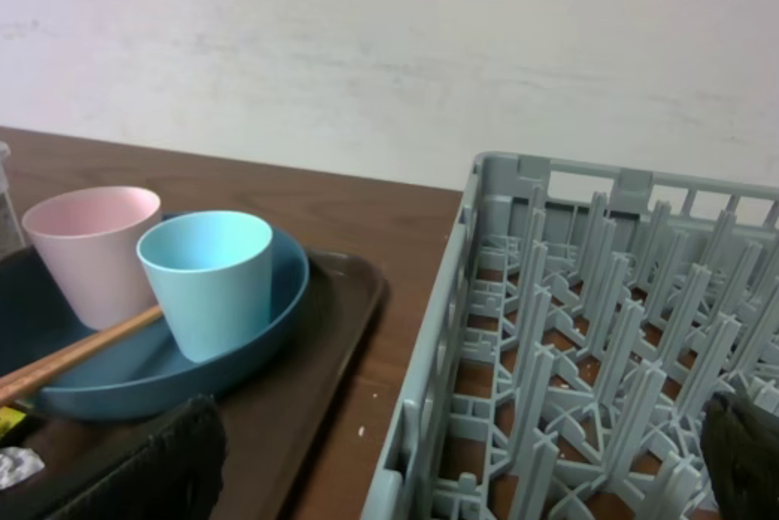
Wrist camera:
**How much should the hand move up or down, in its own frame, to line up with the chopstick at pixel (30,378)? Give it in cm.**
8 centimetres down.

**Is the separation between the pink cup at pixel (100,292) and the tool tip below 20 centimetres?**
No.

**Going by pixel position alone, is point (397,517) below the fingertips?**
Yes.

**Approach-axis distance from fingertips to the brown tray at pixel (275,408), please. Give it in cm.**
Around 16 centimetres.

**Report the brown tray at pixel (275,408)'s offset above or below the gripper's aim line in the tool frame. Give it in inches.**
5 inches down.

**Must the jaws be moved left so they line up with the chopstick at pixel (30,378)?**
Yes.

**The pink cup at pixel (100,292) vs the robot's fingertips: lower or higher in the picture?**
Higher.

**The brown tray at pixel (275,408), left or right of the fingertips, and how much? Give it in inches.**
4 inches left.

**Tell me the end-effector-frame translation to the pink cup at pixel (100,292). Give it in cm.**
23 centimetres left; 8 centimetres down; 20 centimetres forward.

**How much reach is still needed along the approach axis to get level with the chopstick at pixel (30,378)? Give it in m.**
Around 0.11 metres.

